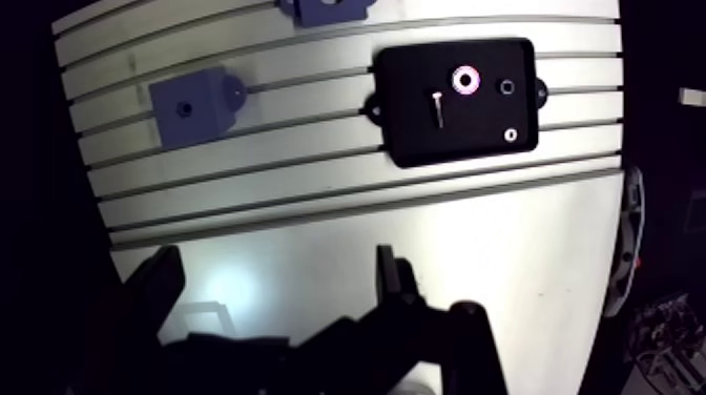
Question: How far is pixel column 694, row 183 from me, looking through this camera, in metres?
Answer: 1.568

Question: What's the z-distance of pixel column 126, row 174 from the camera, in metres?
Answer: 0.500

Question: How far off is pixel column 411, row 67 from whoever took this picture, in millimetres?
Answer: 460

